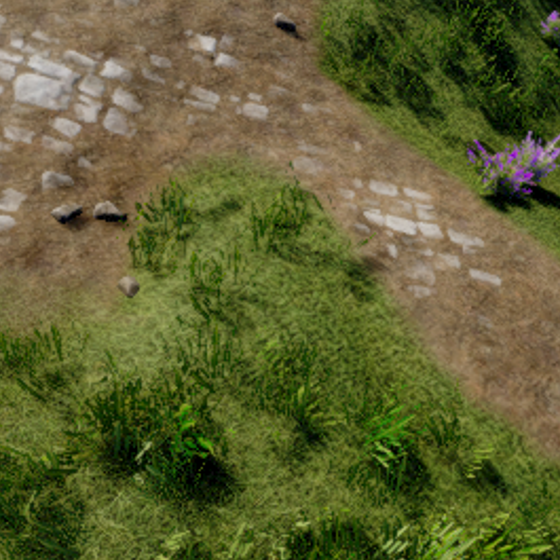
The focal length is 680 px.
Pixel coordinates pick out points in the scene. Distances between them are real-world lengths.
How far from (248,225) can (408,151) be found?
266cm

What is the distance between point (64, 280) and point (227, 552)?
2855 millimetres

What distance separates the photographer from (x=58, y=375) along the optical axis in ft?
17.0

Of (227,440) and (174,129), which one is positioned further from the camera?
(174,129)

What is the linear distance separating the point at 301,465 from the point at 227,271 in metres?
1.93

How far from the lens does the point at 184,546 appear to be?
448 cm

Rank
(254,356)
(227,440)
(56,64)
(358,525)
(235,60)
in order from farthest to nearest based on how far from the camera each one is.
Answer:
(235,60), (56,64), (254,356), (227,440), (358,525)

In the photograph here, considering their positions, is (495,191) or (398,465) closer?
(398,465)

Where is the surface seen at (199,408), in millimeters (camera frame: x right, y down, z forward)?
(-557, 949, 4945)

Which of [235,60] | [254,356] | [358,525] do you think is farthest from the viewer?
[235,60]

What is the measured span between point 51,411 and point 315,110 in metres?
4.82

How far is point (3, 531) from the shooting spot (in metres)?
4.51

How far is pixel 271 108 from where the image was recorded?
8.06m

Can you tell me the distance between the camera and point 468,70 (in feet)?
30.7

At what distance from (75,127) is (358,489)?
4.51 metres

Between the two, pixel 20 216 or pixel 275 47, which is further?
pixel 275 47

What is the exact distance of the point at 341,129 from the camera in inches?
321

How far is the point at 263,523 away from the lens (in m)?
4.58

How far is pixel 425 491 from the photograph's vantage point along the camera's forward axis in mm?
4925

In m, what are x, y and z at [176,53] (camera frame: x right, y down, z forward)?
(-1.11, -2.52, 8.07)

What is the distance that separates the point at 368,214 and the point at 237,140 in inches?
65.6

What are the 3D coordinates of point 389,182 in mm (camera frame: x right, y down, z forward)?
(1270, -1073, 7620)

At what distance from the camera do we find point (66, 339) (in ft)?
18.4
